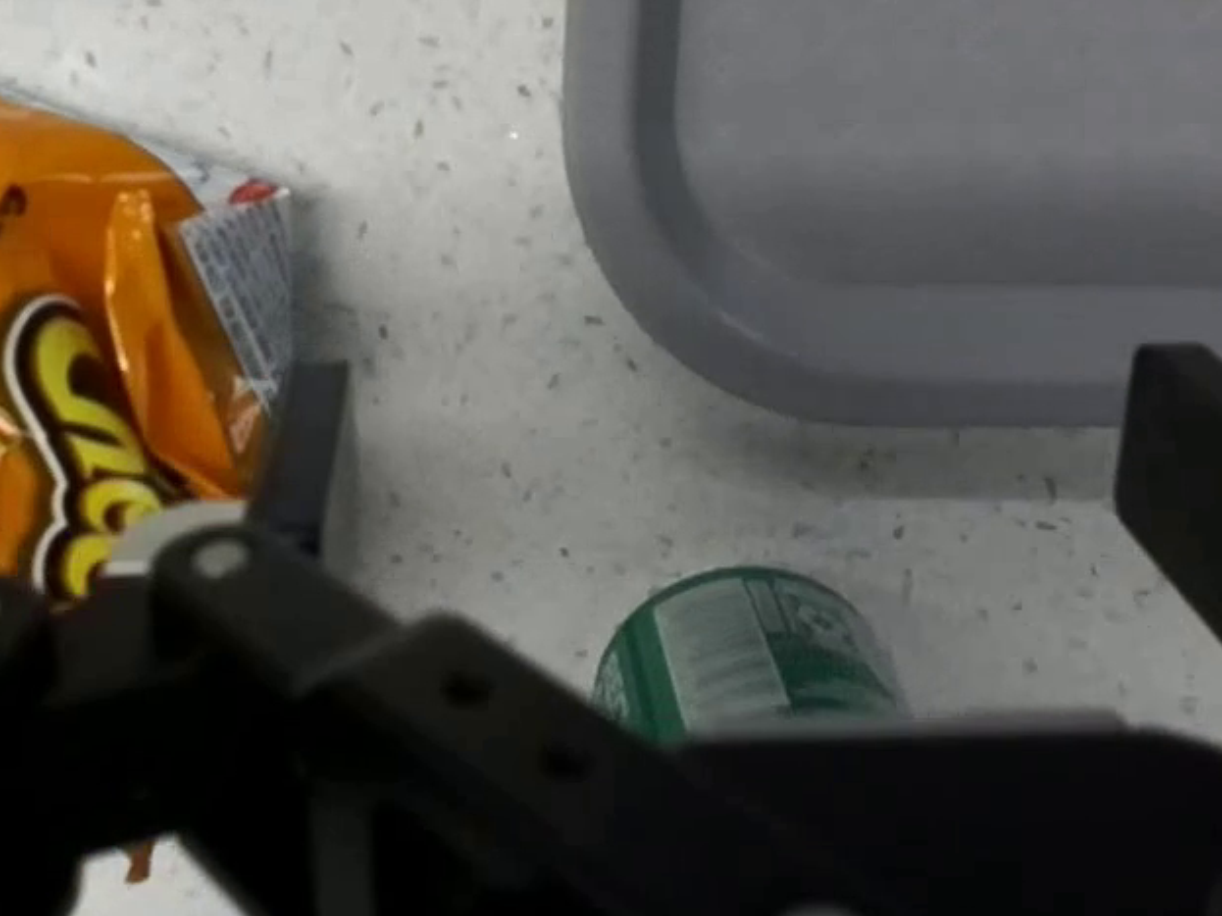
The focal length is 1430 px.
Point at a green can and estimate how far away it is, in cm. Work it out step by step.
Position in the image: (748, 650)
Endpoints: (599, 665), (874, 636)
Apparent size = √((874 - 599)² + (665 - 636)²) = 277 px
True size ≈ 5.1 cm
Depth = focal length × true size / apparent size = 1430 × 5.1 / 277 = 26.3 cm
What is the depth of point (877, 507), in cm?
27.4
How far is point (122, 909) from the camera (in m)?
0.299
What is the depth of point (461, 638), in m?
0.094
